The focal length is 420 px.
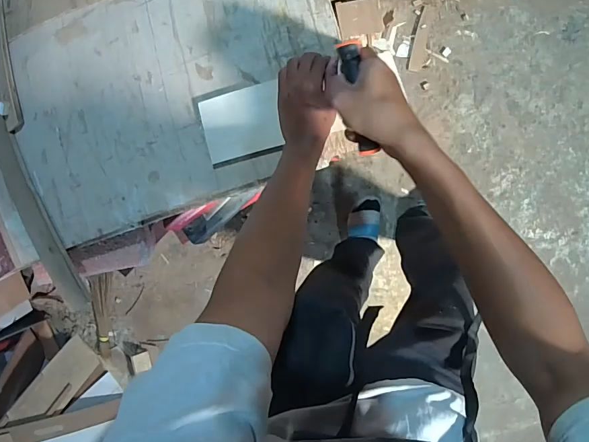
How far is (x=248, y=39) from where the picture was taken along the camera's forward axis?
1.936 ft

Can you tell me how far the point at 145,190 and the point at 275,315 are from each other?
426 mm

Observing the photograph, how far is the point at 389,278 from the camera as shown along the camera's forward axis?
54.38 inches

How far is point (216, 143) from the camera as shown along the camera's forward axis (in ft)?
2.025

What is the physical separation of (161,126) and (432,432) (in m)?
0.596

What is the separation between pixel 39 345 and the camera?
1.622 m

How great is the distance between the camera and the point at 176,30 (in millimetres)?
600

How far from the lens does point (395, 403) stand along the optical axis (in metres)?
0.467

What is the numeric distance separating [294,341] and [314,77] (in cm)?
35.5

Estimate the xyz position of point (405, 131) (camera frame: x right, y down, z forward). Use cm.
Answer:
(9.6, -7.8, 34.7)

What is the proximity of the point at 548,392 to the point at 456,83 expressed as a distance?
113.0 cm

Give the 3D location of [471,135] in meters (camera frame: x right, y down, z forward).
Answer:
(0.567, -0.280, 1.234)

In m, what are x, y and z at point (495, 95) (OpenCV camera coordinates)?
(0.639, -0.407, 1.177)

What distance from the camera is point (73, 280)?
71.7cm

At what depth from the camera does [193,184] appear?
0.661 metres

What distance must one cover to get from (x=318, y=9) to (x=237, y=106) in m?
0.190

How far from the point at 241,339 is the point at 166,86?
480mm

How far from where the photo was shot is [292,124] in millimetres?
552
